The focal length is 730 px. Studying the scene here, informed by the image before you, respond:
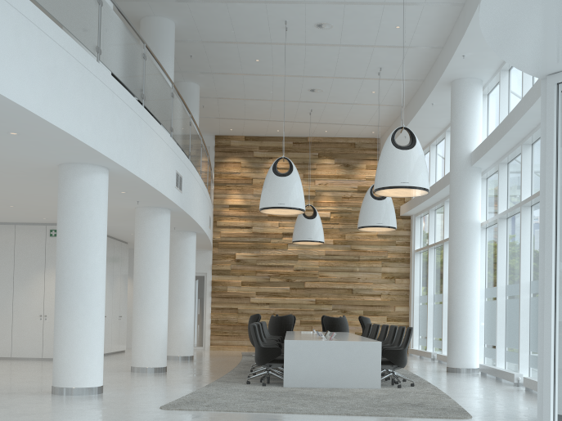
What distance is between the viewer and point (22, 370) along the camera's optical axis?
527 inches

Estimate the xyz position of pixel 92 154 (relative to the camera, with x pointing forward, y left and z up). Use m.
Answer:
(9.44, 2.37, 0.69)

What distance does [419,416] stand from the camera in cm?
786

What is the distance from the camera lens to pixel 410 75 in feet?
56.0

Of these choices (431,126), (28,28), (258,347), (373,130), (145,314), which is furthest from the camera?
(373,130)

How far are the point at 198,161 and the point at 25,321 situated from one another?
530cm

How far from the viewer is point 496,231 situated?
48.9ft

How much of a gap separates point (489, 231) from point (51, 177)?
908 centimetres

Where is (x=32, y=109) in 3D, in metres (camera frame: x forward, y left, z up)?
(7.55, 2.48, 1.00)

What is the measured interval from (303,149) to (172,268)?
23.8 ft

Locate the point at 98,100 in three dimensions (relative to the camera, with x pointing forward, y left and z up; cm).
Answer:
(928, 224, 134)

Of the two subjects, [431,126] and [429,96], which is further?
[431,126]

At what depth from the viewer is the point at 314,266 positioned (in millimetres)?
22424

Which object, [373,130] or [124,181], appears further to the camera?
[373,130]

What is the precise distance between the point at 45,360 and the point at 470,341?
932 cm

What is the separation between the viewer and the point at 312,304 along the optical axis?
73.1ft

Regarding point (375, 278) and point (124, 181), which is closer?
point (124, 181)

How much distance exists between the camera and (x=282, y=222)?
2268 centimetres

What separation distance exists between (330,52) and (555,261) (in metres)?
10.8

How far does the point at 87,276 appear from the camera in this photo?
32.1ft

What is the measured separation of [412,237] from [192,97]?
8.20 m

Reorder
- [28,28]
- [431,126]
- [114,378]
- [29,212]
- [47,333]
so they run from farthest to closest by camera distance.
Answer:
[431,126]
[47,333]
[29,212]
[114,378]
[28,28]

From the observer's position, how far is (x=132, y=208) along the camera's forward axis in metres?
14.0
